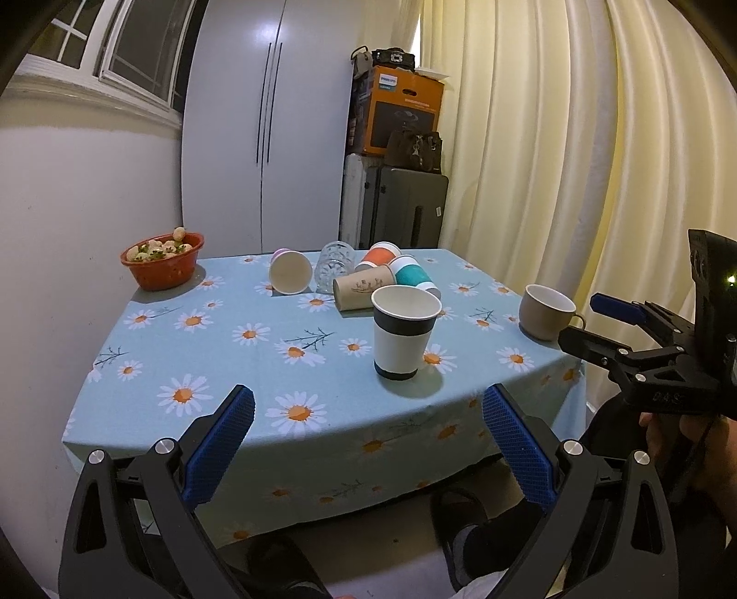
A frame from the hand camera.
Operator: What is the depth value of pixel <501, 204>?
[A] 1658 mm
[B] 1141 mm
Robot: [B] 1141 mm
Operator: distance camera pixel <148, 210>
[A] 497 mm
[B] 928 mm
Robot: [B] 928 mm
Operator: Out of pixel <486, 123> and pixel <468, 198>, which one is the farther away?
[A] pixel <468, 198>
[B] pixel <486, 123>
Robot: [A] pixel <468, 198>
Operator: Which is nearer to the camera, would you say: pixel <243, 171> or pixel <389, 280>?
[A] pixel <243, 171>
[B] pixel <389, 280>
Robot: [B] pixel <389, 280>
